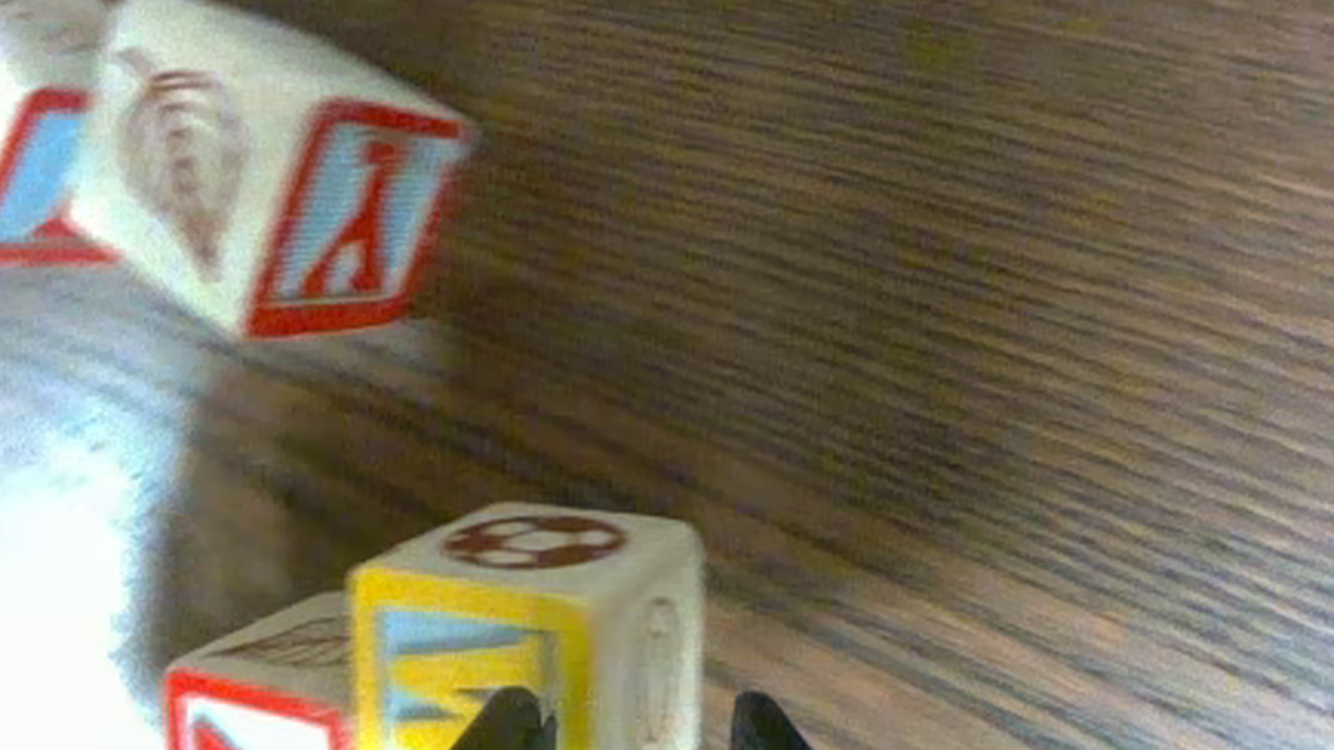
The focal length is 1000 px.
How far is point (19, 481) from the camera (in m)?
0.180
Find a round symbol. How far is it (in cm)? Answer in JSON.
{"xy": [517, 542], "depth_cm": 11.8}
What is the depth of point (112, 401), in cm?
16.8
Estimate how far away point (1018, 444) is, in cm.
10.8
